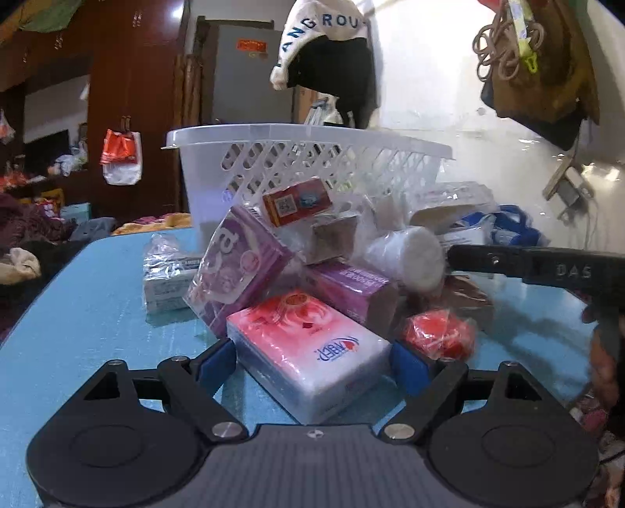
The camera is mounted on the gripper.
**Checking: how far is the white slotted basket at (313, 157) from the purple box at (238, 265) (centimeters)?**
11.7 centimeters

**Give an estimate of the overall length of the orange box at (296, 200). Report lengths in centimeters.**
4.0 centimeters

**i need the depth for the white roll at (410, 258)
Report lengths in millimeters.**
163 millimeters

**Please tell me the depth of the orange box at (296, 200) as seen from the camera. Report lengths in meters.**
0.177 meters

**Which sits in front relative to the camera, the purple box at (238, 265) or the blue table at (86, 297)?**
The purple box

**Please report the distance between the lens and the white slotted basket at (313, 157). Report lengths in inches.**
8.7 inches

